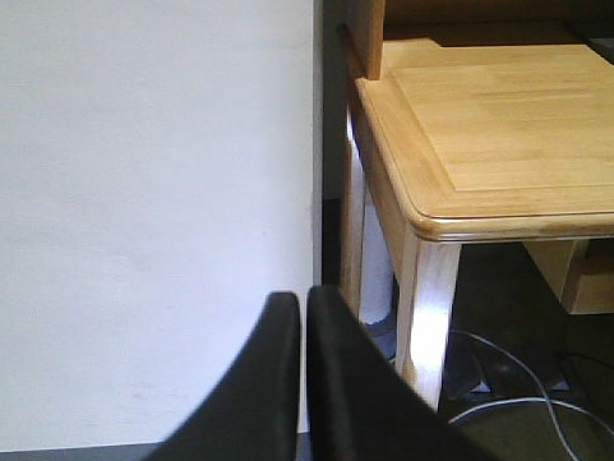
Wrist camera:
**Question:** the depth at the spot at pixel column 451, row 227? Report lengths in m. Number only.
**Answer:** 0.504

**Question:** So how far away from us is the spot at pixel column 188, row 276 in this picture? Report lengths in m. Number only.
**Answer:** 0.880

**Question:** Report the depth value at the spot at pixel column 444, row 93. Report lengths in m. Number only.
**Answer:** 0.704

**Question:** Which is closer to where the photo was taken from, the spot at pixel column 321, row 5 or the spot at pixel column 349, row 295?
**Answer:** spot at pixel column 321, row 5

**Question:** Depth estimate for the spot at pixel column 564, row 294, please. Report lengths in m. Number only.
**Answer:** 0.580

**Question:** The spot at pixel column 402, row 192 is how far from the camera? Report lengths in m. Number only.
**Answer:** 0.545

